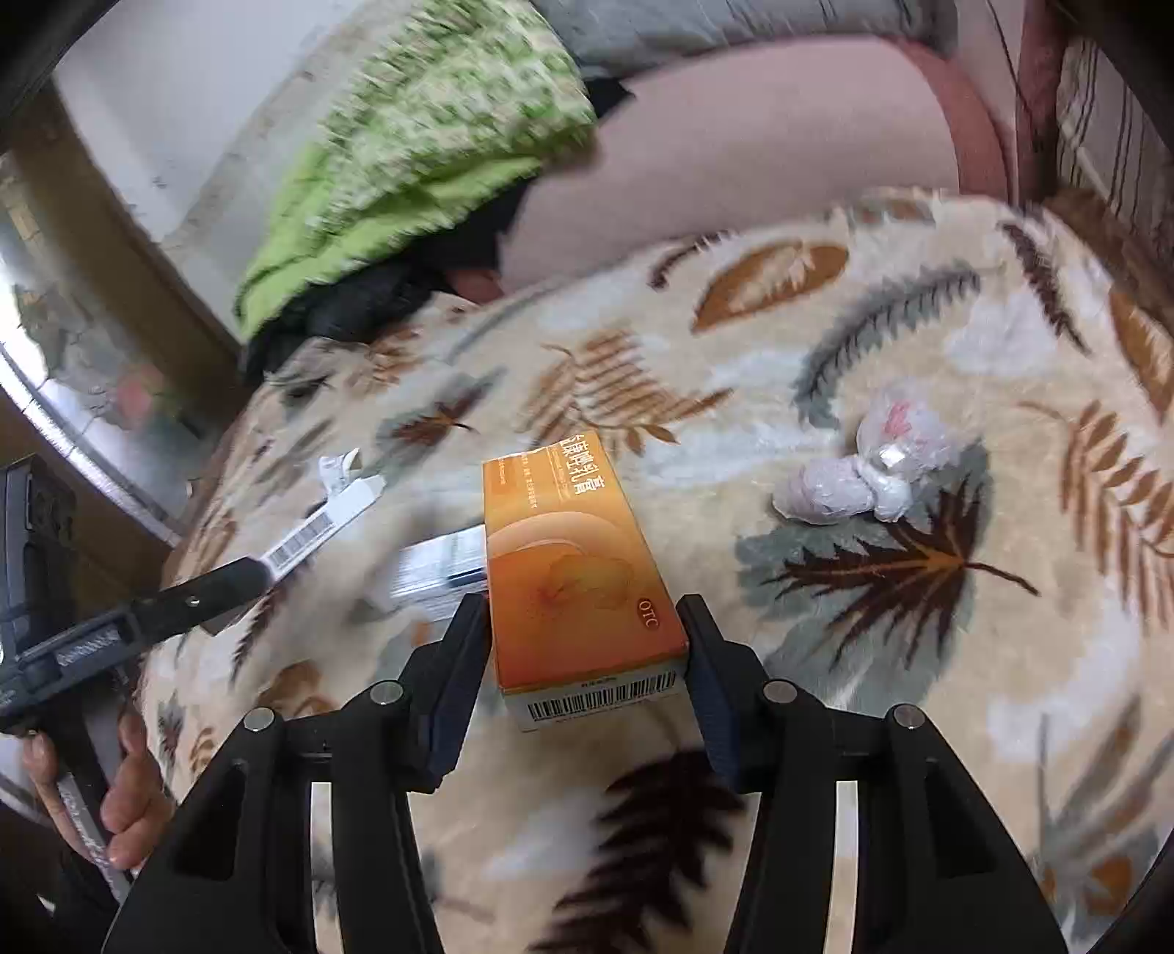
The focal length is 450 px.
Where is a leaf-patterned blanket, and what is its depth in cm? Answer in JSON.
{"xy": [585, 800], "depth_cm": 16.0}
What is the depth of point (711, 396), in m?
0.28
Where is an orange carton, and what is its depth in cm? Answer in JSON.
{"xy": [588, 634], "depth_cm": 10.6}
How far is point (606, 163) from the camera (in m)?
0.41
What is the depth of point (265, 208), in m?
0.72
